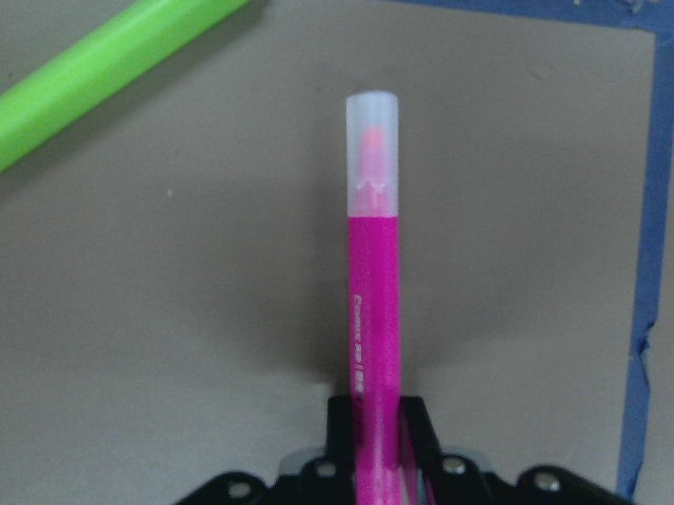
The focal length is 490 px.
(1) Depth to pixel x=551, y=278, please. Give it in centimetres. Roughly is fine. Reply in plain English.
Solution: Pixel x=551, y=278 sits 16 centimetres from the camera.
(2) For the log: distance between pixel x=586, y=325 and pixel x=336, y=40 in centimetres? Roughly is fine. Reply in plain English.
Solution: Measured point to point, pixel x=586, y=325 and pixel x=336, y=40 are 13 centimetres apart.
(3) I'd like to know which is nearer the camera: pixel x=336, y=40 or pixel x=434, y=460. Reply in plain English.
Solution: Of pixel x=336, y=40 and pixel x=434, y=460, nearest the camera position is pixel x=434, y=460.
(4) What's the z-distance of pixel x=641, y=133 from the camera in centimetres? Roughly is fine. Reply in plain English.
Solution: Pixel x=641, y=133 lies at roughly 17 centimetres from the camera.
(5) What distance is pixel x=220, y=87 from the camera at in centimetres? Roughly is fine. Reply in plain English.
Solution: Looking through the camera, pixel x=220, y=87 is about 15 centimetres away.
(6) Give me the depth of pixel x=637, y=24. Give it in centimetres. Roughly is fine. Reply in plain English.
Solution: Pixel x=637, y=24 lies at roughly 16 centimetres from the camera.
